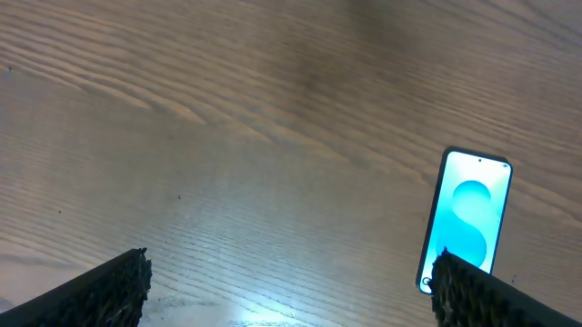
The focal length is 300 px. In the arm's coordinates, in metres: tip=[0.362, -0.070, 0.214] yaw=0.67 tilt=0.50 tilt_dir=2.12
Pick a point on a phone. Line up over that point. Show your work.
Phone: pixel (468, 222)
Where the gripper would land: (279, 204)
Offset right in the image ≈ 0.203 m
Offset up in the image ≈ -0.018 m
Image right, in the arm's axes = (cos(yaw), sin(yaw)) = (cos(0.67), sin(0.67)) = (0.784, 0.621)
Image up, in the arm's axes = (-sin(yaw), cos(yaw)) = (-0.621, 0.784)
Move = offset right × image right + offset up × image up = 0.203 × (0.784, 0.621) + (-0.018) × (-0.621, 0.784) = (0.170, 0.112) m
Goal = tip + move = (0.362, -0.070) + (0.170, 0.112) = (0.532, 0.042) m
Distance to move = √(0.170² + 0.112²) = 0.204 m
Lined up already (within 0.02 m)? 0.204 ≥ 0.02, so no
